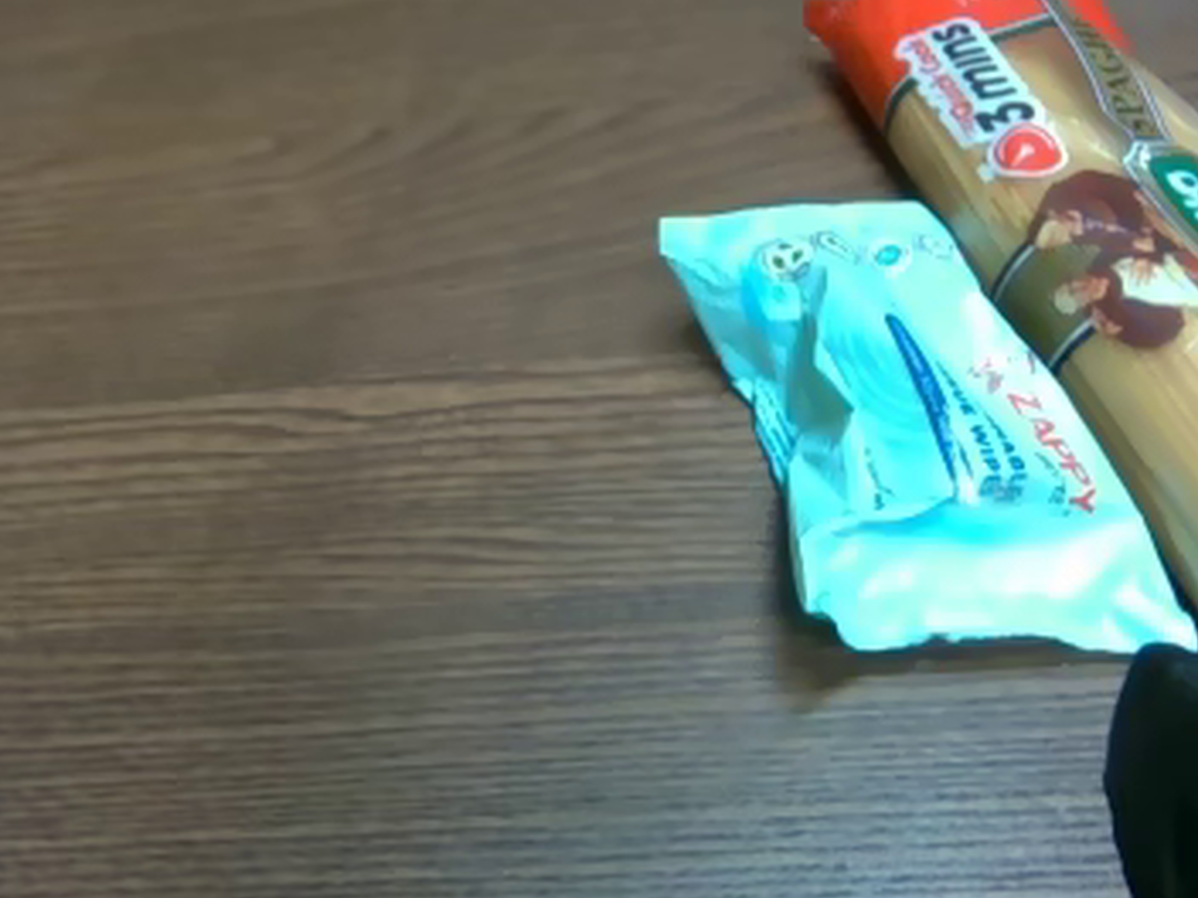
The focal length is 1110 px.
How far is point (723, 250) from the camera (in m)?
0.29
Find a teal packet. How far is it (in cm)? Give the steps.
Position in the image: (968, 528)
Endpoints: (788, 500), (1049, 376)
Size in pixels = sqrt((1049 - 788)^2 + (500 - 376)^2) = 289 px
Physical size: about 6.7 cm
Distance = focal length * physical size / size in pixels = 1110 * 6.7 / 289 = 25.7 cm
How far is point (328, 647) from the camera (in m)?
0.26
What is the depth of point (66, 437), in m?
0.31
